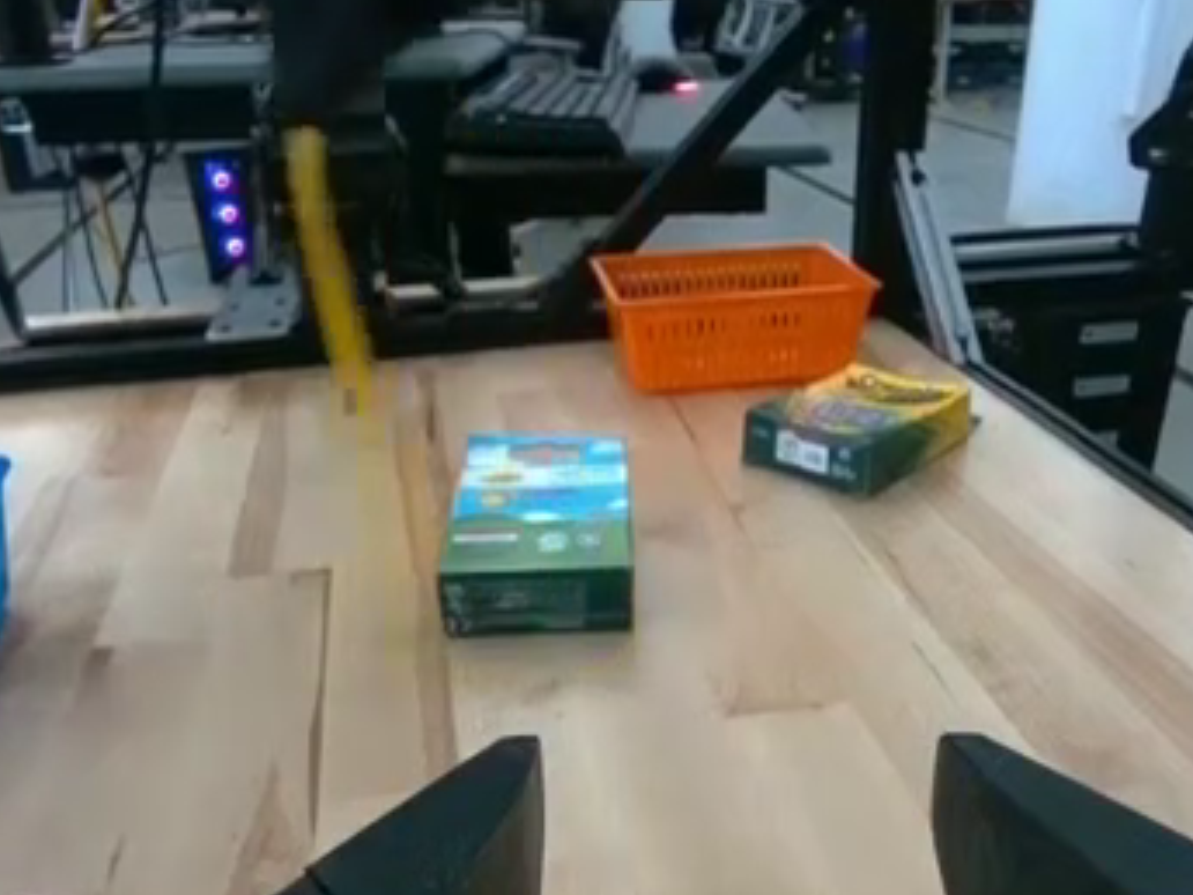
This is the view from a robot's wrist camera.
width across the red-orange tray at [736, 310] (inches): 6.0
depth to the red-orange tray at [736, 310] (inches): 25.1
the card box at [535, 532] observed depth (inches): 17.2
